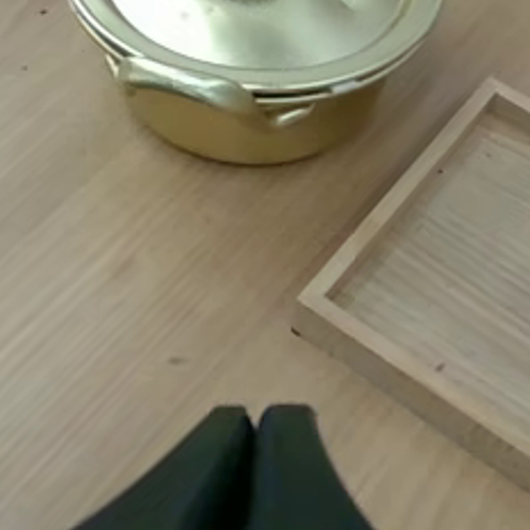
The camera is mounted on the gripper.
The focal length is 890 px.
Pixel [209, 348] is 0.0 inches above the table.
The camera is 12.9 inches above the table.
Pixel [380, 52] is 2.8 inches above the table.
